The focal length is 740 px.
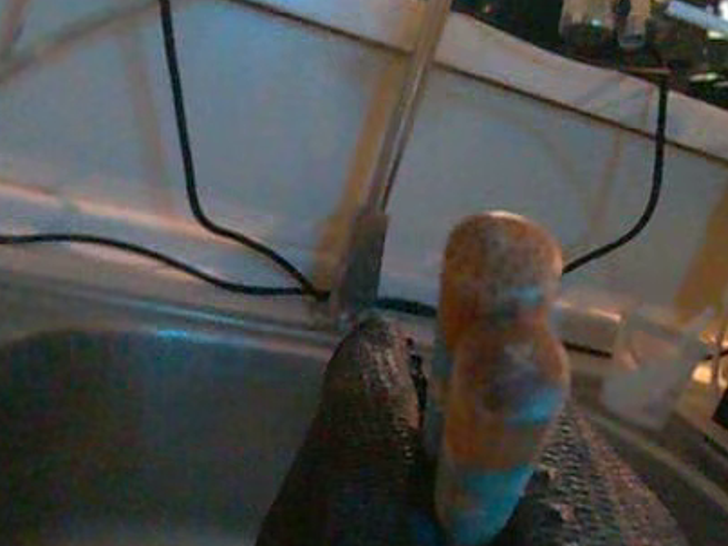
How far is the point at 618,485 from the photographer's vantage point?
67mm

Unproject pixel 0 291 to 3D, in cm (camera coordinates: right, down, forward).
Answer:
(-21.5, 1.2, 43.3)

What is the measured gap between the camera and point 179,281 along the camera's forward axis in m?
0.529

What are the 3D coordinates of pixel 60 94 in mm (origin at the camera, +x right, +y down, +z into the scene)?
(-196, -115, 477)

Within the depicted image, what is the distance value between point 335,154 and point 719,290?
394mm

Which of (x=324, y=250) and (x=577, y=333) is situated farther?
(x=577, y=333)

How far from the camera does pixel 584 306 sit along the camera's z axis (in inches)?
25.78

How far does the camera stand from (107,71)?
1.563ft

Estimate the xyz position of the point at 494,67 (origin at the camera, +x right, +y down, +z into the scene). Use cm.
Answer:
(9.4, -14.8, 53.5)

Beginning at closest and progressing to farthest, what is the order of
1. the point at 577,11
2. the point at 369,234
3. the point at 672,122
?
the point at 577,11
the point at 369,234
the point at 672,122

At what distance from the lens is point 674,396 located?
0.548m

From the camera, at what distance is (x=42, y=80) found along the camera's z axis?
1.539ft

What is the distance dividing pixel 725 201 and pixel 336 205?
35.3cm

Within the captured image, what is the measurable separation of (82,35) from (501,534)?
47.1 centimetres

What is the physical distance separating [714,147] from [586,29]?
0.349 m

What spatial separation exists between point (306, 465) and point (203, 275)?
1.567 ft

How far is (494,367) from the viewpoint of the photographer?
5.6 centimetres

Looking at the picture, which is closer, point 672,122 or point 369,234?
point 369,234

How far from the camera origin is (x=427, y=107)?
546 millimetres

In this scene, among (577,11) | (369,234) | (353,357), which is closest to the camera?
(353,357)

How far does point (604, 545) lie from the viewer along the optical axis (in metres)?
0.060

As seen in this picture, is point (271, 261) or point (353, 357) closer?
point (353, 357)

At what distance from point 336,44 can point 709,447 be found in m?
0.398
